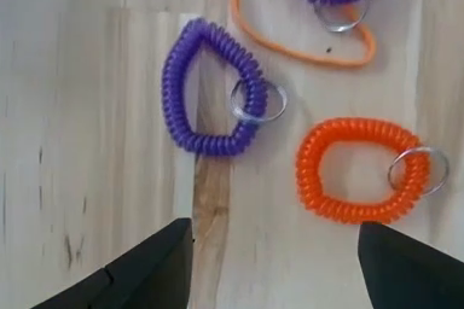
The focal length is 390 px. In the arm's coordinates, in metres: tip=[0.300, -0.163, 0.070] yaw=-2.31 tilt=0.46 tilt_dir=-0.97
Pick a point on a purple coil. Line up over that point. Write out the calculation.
Purple coil: at (210, 87)
Spot straight below the gripper: (248, 231)
Offset right in the picture ≈ -0.016 m
Offset up in the picture ≈ 0.061 m
Picture right, in the arm's axes = (cos(yaw), sin(yaw)) = (cos(-2.31), sin(-2.31)) = (-0.674, -0.739)
Picture up, in the arm's axes = (-sin(yaw), cos(yaw)) = (0.739, -0.674)
Move = offset right × picture right + offset up × picture up = -0.016 × (-0.674, -0.739) + 0.061 × (0.739, -0.674) = (0.056, -0.029) m
New position = tip + move = (0.300, -0.163) + (0.056, -0.029) = (0.356, -0.192) m
Distance to move = √(0.056² + (-0.029)²) = 0.063 m
Lined up before moving (within 0.02 m)? 0.063 ≥ 0.02, so no
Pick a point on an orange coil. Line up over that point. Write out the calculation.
Orange coil: at (358, 171)
Spot straight below the gripper: (248, 231)
Offset right in the picture ≈ 0.047 m
Offset up in the picture ≈ 0.026 m
Picture right, in the arm's axes = (cos(yaw), sin(yaw)) = (cos(-2.31), sin(-2.31)) = (-0.674, -0.739)
Picture up, in the arm's axes = (-sin(yaw), cos(yaw)) = (0.739, -0.674)
Move = offset right × picture right + offset up × picture up = 0.047 × (-0.674, -0.739) + 0.026 × (0.739, -0.674) = (-0.012, -0.052) m
New position = tip + move = (0.300, -0.163) + (-0.012, -0.052) = (0.288, -0.215) m
Distance to move = √((-0.012)² + (-0.052)²) = 0.053 m
Lined up before moving (within 0.02 m)? 0.053 ≥ 0.02, so no
